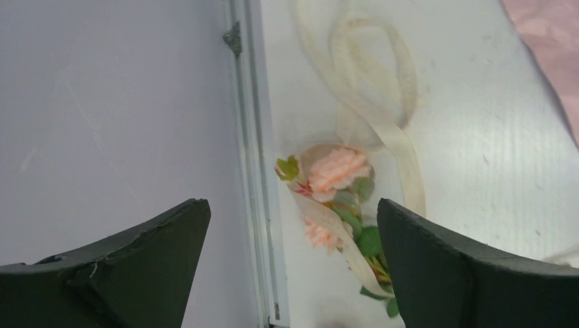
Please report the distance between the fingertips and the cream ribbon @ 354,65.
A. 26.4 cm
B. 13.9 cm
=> A. 26.4 cm
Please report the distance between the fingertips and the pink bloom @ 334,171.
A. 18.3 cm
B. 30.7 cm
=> A. 18.3 cm
